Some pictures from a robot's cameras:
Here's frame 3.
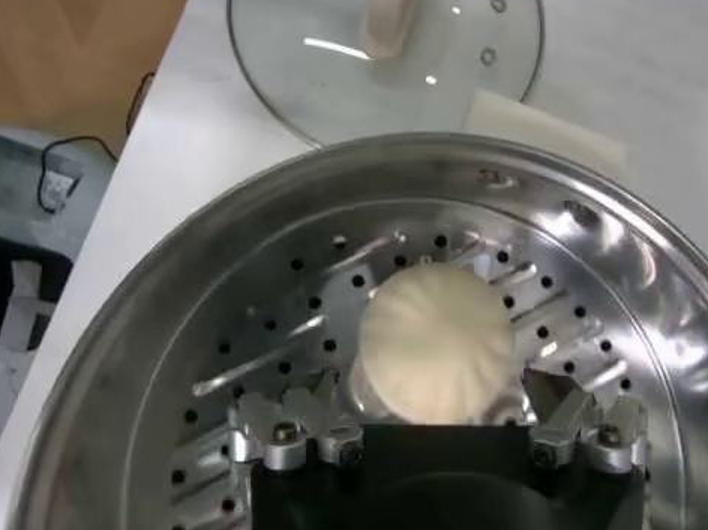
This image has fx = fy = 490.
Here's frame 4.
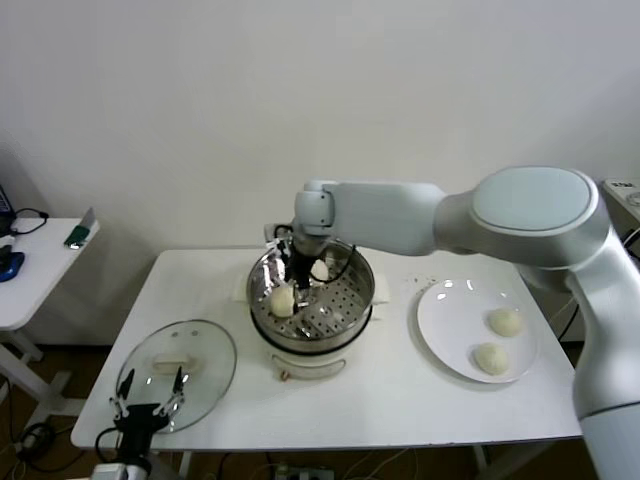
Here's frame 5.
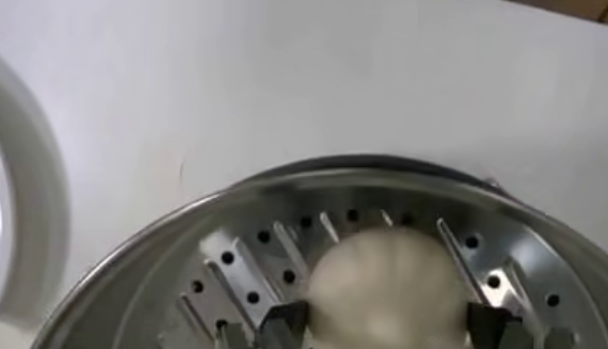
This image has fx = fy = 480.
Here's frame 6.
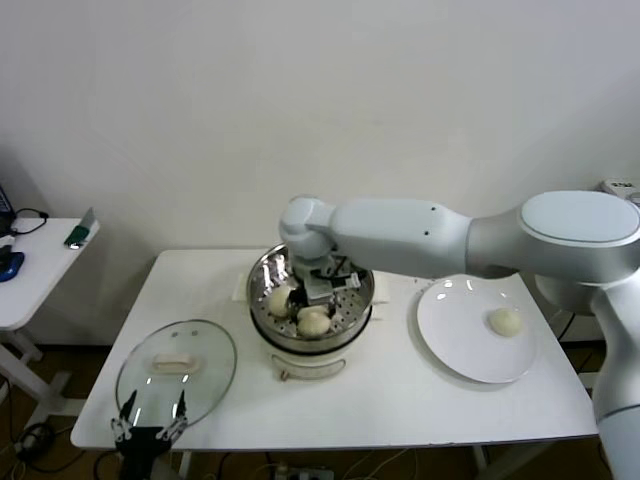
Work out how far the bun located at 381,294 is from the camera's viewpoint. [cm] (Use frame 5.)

21.4

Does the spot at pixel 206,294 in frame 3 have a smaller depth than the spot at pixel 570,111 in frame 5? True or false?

true

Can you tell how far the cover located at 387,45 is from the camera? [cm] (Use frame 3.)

40.3

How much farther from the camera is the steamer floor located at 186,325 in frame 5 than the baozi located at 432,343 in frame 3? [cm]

5.3

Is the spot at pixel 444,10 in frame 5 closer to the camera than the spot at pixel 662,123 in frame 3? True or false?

true

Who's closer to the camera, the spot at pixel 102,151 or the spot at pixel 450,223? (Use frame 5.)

spot at pixel 450,223

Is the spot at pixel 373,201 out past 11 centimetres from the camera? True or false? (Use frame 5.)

true

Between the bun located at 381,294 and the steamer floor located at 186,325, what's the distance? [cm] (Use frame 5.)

11.2

